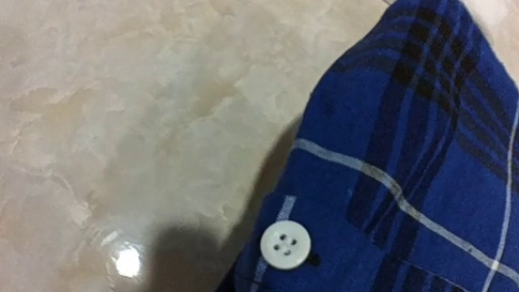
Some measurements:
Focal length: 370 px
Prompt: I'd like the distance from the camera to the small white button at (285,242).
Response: Its depth is about 89 mm.

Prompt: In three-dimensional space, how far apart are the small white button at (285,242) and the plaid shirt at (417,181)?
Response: ~55 mm

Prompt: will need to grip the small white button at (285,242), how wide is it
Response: Around 13 mm across.

